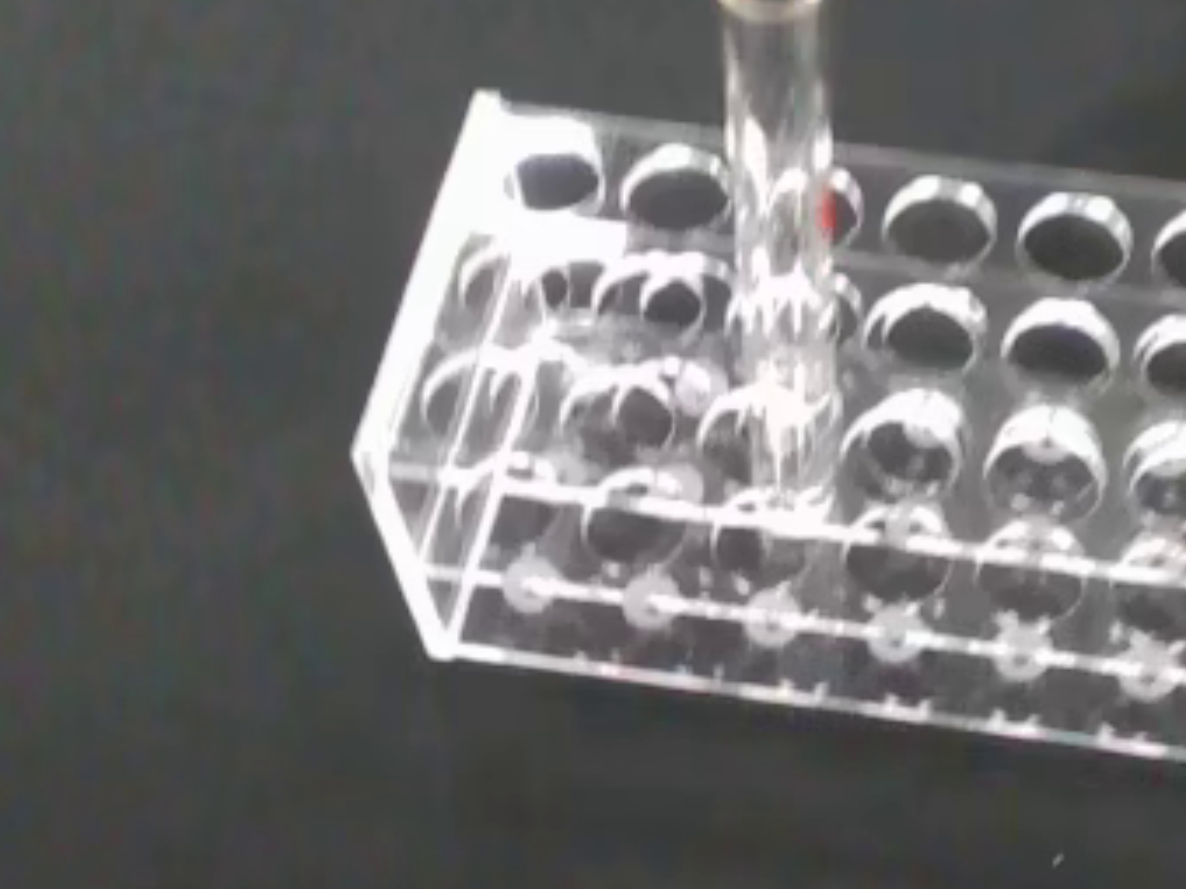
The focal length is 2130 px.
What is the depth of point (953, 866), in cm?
38.3
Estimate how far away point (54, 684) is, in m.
0.408
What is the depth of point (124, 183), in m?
0.478
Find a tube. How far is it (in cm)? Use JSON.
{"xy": [785, 201], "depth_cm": 34.1}
